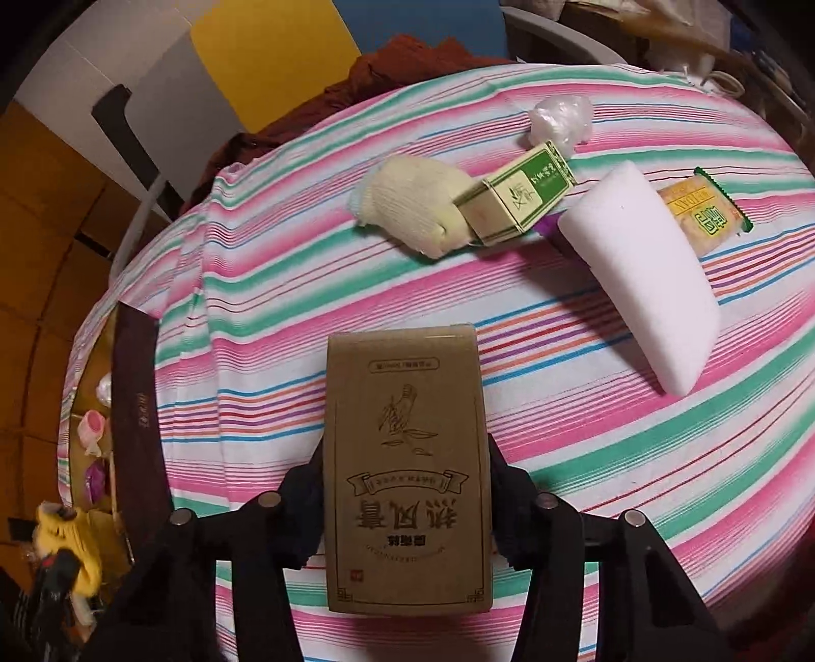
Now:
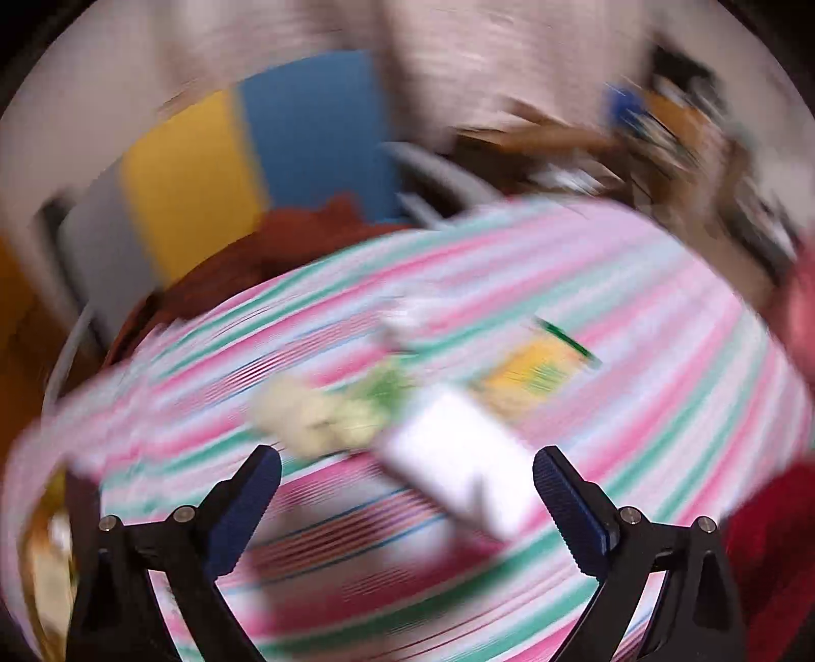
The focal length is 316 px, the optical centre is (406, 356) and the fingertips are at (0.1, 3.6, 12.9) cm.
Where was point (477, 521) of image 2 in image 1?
[658, 353]
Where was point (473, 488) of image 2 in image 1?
[665, 302]
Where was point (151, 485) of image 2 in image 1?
[219, 306]
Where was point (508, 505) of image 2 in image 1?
[694, 342]
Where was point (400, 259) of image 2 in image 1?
[534, 82]
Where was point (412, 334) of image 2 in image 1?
[559, 142]
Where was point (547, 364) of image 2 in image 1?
[711, 206]
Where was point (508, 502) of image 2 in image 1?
[694, 339]
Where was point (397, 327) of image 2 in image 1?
[542, 131]
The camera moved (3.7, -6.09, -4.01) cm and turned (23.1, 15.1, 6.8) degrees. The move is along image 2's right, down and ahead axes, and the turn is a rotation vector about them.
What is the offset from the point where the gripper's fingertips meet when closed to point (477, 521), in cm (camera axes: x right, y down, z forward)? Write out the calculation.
In image 1: (658, 353)
Lens distortion: too large to triangulate
Depth ~ 16.2 cm
Right of the camera ~ 4.1 cm
Down from the camera ~ 9.6 cm
Offset = (right, down, depth) - fingertips = (4.1, 9.6, 16.2) - (0.1, 3.6, 12.9) = (4.0, 6.0, 3.3) cm
Is that point where the fingertips would close? no
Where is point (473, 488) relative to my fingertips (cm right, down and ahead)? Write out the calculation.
In image 1: (665, 302)
Lens distortion: too large to triangulate
Depth ~ 15.8 cm
Right of the camera ~ 3.7 cm
Down from the camera ~ 7.2 cm
Offset = (right, down, depth) - fingertips = (3.7, 7.2, 15.8) - (0.1, 3.6, 12.9) = (3.6, 3.6, 2.9) cm
Is that point where the fingertips would close? no
